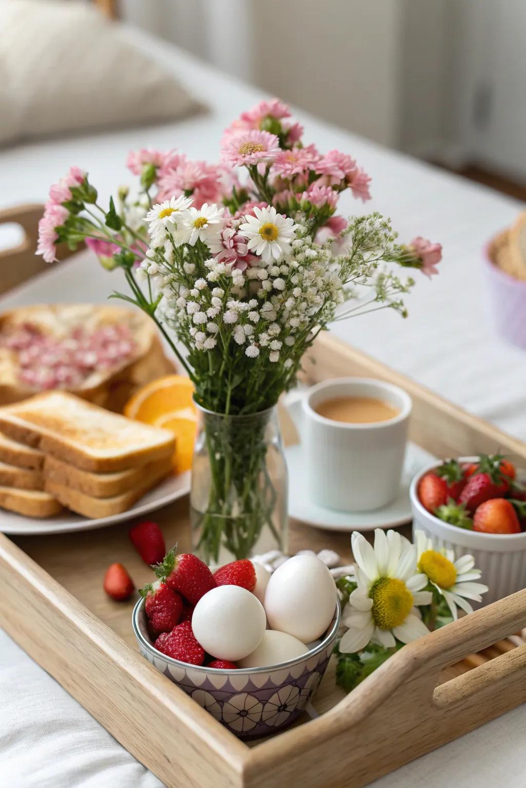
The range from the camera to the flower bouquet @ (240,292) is 93.5 cm.
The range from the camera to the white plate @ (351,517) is 113.0 cm.
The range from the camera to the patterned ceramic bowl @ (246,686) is 89.2 cm.
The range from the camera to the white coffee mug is 110.0 cm.
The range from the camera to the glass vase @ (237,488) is 104.8 cm.
